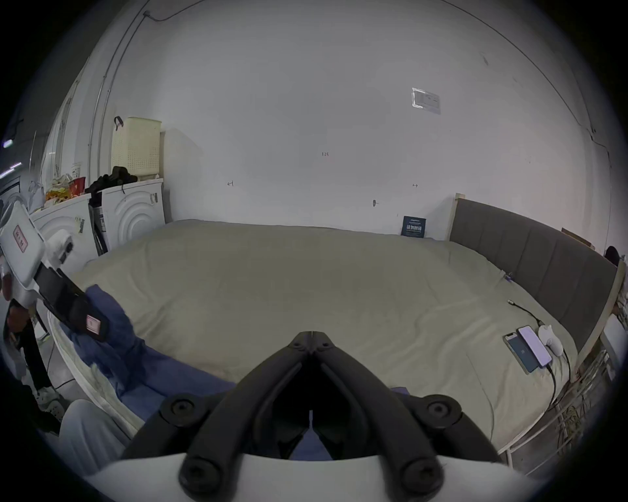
Work out which of point x=297, y=180 and point x=376, y=268 is closer to the camera.
[A] point x=376, y=268
[B] point x=297, y=180
A
Measure point x=297, y=180 to point x=376, y=268, straight line.
[A] 0.78 m
[B] 1.31 m
A
distance from camera to point x=462, y=341?
[A] 0.30 m
[B] 0.53 m
A
Point x=365, y=228 is how far from the camera?
[A] 1.20 m
[B] 2.07 m
A
What distance separates point x=287, y=218 from the camera?
[A] 1.22 m
[B] 2.49 m
A
Compared with point x=418, y=237, is point x=324, y=350 farther from the camera?
[A] No
[B] Yes
A
